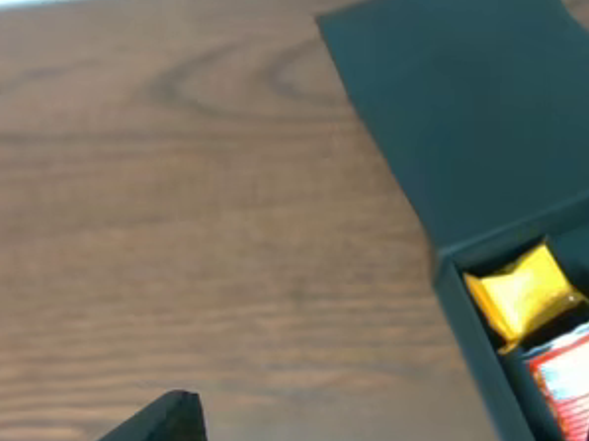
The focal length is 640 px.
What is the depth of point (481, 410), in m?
0.447
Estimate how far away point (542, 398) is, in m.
0.441
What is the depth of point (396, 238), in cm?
48.5
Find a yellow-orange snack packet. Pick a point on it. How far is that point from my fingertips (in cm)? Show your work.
Where the fingertips would meet: at (384, 425), depth ≈ 9.5 cm
Yellow-orange snack packet: at (526, 293), depth ≈ 44.1 cm
Forward = object depth - fingertip depth = 44.1 - 9.5 = 34.6 cm
Right of the fingertips ≈ 9.4 cm
Down from the fingertips ≈ 3.2 cm
Total distance = √(forward² + right² + down²) = √(34.6² + 9.4² + 3.2²) = 36.0 cm
